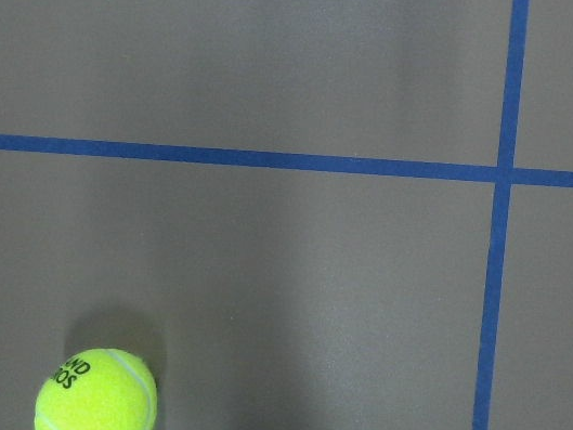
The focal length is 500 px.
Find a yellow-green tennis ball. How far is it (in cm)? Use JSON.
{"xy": [98, 404], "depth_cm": 27.5}
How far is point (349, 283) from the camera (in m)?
0.324
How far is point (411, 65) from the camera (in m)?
0.314
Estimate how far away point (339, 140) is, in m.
0.319
